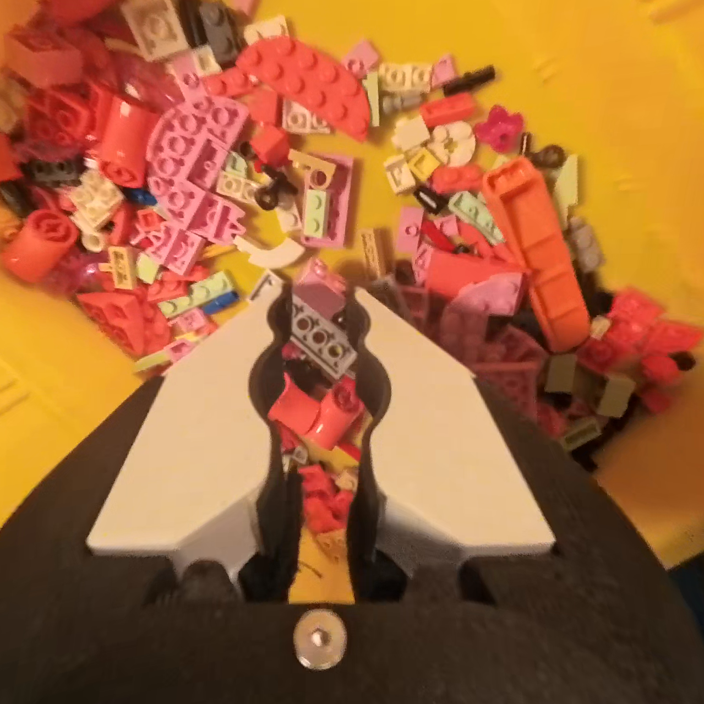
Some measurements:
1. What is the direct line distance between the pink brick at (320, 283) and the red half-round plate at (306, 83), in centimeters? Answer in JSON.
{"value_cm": 6.6}
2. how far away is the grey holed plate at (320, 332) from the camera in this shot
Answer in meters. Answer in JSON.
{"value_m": 0.169}
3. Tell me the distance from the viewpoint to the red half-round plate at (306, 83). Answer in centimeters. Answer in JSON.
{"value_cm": 14.2}
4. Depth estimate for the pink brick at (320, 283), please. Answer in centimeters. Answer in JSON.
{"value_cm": 16.1}
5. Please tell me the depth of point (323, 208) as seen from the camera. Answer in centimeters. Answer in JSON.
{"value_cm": 15.4}
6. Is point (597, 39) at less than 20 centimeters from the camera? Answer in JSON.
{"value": true}
